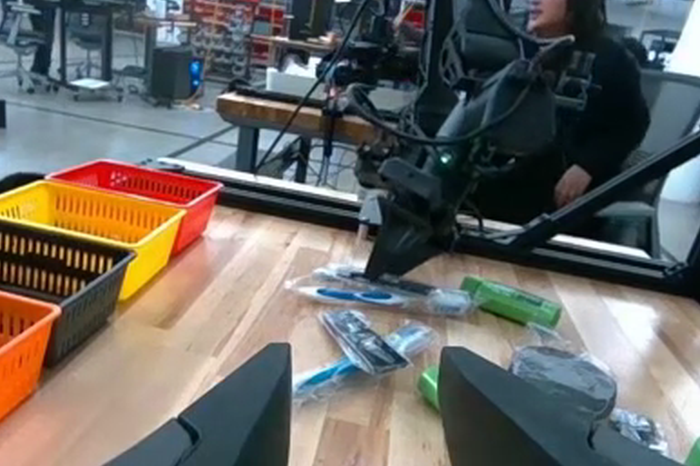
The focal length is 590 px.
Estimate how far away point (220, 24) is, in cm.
389.1
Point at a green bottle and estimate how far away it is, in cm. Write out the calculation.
Position in the image: (506, 301)
Edges: (461, 286), (559, 319)
Apparent size = √((559 - 461)² + (319 - 286)²) = 103 px
True size ≈ 10.1 cm
Distance = focal length × true size / apparent size = 590 × 10.1 / 103 = 57.9 cm
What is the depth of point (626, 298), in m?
0.704
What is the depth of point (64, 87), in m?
4.565
